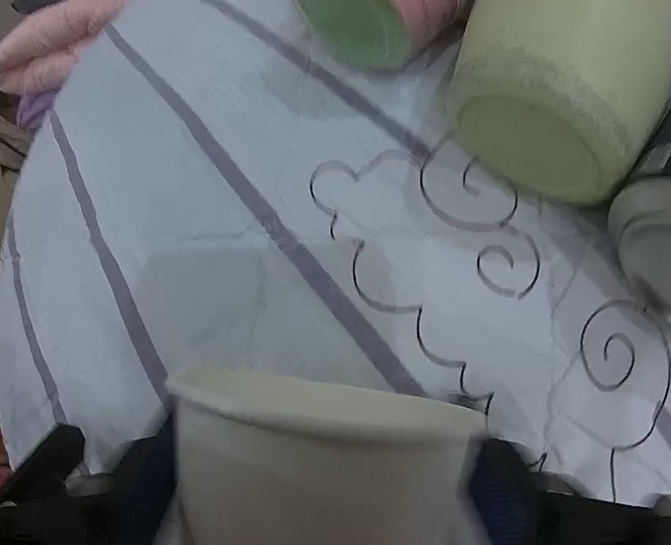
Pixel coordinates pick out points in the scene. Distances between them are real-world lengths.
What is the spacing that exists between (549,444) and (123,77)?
277mm

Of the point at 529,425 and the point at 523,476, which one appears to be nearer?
the point at 523,476

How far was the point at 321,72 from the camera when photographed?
17.3 centimetres

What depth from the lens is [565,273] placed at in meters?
0.121

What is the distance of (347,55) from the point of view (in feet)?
0.543

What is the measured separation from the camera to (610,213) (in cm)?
10.3

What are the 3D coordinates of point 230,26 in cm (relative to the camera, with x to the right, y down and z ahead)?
(-5.6, -13.8, 20.1)

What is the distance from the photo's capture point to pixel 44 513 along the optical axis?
5.9cm

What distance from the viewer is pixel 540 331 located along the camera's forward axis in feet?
0.387

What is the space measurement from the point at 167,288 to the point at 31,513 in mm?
104

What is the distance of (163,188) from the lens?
0.563 ft

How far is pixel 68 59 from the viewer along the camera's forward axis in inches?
28.11

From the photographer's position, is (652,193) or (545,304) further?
(545,304)

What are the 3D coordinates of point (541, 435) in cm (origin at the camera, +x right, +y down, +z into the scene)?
(6.2, 4.7, 10.8)

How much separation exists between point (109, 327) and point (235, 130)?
0.324 feet

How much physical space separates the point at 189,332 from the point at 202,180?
0.211 feet

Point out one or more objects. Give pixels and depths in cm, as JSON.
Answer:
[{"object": "white paper cup", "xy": [310, 522], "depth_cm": 6.9}, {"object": "pale green jar", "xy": [566, 52], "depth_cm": 8.4}]

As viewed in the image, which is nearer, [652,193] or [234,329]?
[652,193]
